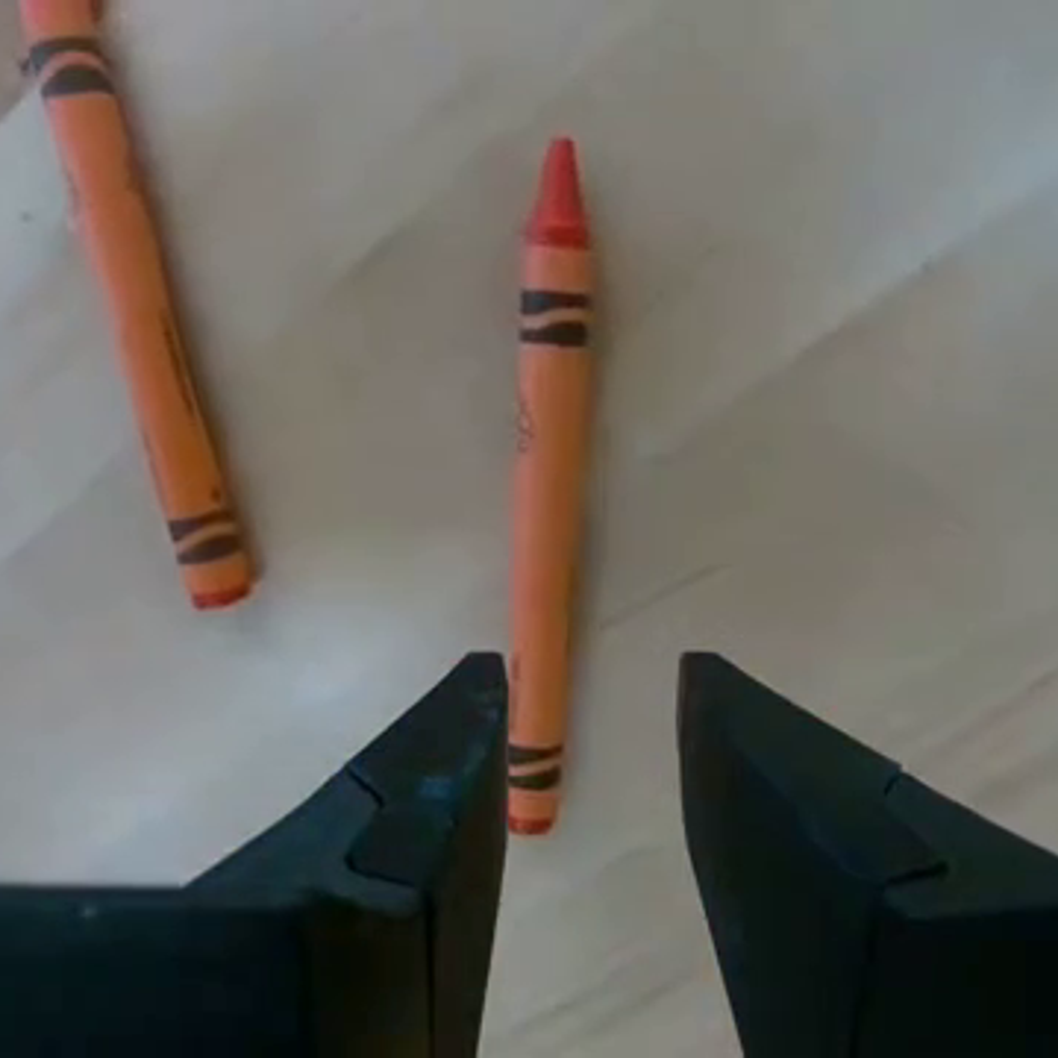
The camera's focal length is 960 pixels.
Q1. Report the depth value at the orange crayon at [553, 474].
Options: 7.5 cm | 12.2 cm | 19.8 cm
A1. 12.2 cm

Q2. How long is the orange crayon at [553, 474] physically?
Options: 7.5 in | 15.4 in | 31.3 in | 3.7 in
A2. 3.7 in

